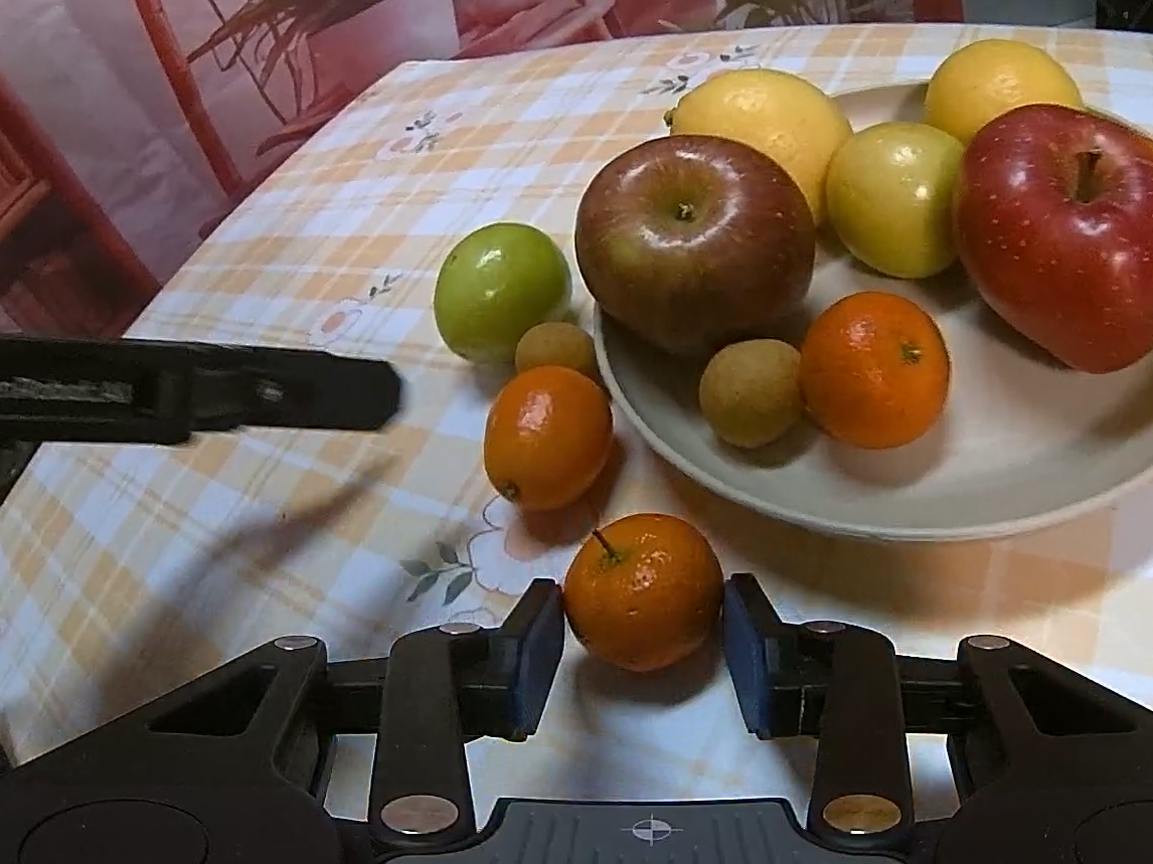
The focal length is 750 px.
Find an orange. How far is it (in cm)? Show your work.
Pixel: (875, 366)
Opposite edges: (875, 291), (875, 449)
Size in the image = 449 - 291 = 158 px
Actual size ≈ 3.7 cm
Distance = focal length × actual size / size in the image = 750 × 3.7 / 158 = 17.6 cm
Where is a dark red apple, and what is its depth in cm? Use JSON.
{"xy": [1071, 207], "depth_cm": 14.3}
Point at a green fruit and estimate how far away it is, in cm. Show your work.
Pixel: (506, 276)
Opposite edges: (442, 339), (553, 241)
Size in the image = √((553 - 442)² + (339 - 241)²) = 148 px
Actual size ≈ 4.8 cm
Distance = focal length × actual size / size in the image = 750 × 4.8 / 148 = 24.3 cm
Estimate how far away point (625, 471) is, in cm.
21.2
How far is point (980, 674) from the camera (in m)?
0.080
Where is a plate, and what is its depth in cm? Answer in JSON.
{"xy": [1031, 444], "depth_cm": 17.0}
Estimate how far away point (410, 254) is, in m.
0.338
